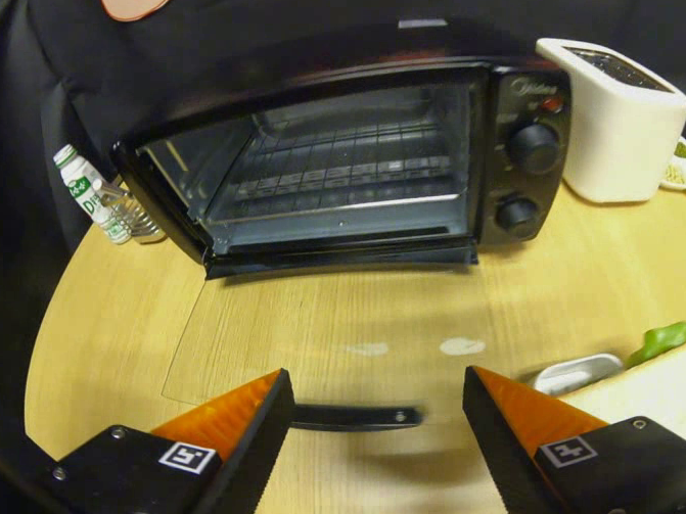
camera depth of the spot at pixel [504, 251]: 28 centimeters.
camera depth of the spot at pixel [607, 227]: 27 centimeters.
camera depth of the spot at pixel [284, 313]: 30 centimeters.
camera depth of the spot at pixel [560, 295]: 24 centimeters.
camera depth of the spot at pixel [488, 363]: 22 centimeters.
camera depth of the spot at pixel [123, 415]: 26 centimeters.
